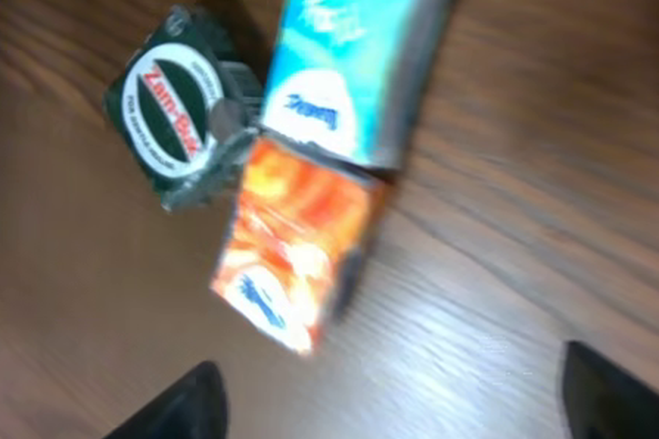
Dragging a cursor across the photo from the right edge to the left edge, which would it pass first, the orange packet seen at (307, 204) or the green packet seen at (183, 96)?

The orange packet

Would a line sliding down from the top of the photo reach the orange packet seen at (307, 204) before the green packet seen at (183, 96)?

No

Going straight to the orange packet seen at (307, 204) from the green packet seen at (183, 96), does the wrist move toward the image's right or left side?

Right

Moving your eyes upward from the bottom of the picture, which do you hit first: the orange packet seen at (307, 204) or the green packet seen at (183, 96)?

The orange packet

